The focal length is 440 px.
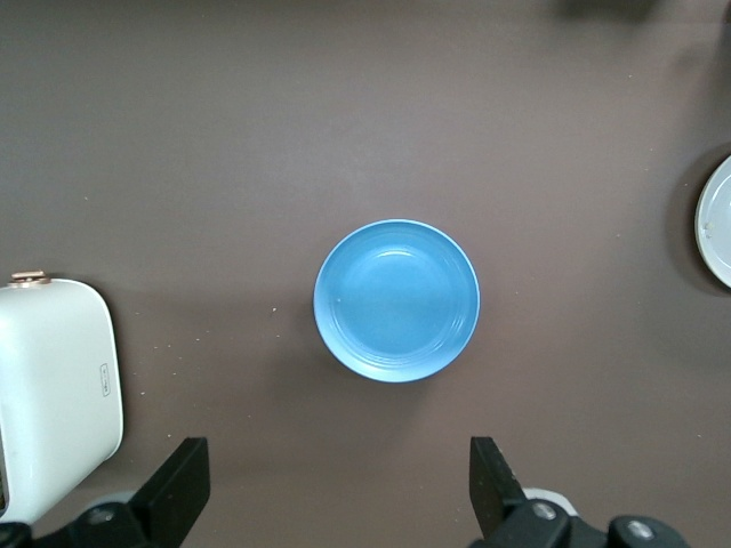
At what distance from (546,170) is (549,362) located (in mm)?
244

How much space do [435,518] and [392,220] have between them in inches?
15.91

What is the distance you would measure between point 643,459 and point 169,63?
0.79 m

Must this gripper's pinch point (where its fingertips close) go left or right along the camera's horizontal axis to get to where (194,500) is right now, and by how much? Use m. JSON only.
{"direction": "left", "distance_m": 0.045}

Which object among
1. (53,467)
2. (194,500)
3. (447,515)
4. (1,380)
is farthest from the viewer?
(447,515)

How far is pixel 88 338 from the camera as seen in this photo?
482 mm

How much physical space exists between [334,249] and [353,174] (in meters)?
0.10

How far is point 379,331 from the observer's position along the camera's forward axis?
55.0 centimetres

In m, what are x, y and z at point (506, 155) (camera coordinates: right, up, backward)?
(0.167, 0.150, -0.538)

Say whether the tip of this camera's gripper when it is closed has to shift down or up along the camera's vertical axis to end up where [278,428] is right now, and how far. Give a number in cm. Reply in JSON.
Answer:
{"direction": "down", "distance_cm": 13.2}

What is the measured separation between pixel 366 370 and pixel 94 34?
19.79 inches

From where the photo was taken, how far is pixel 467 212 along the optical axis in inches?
21.45

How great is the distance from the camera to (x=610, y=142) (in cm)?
54.1

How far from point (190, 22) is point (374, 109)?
233mm

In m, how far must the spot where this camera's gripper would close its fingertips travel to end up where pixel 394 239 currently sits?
0.39

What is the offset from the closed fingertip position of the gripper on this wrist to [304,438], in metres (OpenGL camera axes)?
(-0.074, -0.146, -0.408)

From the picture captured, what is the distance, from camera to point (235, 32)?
0.51 meters

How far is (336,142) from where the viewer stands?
529 millimetres

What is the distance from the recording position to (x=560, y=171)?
0.54m

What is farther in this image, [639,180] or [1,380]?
[639,180]

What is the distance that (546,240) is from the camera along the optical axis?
55.3cm

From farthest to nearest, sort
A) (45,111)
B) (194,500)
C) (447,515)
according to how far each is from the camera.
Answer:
1. (447,515)
2. (45,111)
3. (194,500)

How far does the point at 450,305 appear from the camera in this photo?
545 mm

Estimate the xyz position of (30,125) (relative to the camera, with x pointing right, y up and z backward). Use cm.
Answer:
(-39.6, 17.9, -51.3)

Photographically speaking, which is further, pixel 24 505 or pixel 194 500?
pixel 24 505

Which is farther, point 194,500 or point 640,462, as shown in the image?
point 640,462

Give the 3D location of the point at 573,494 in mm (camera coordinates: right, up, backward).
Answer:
(279, -295, -597)
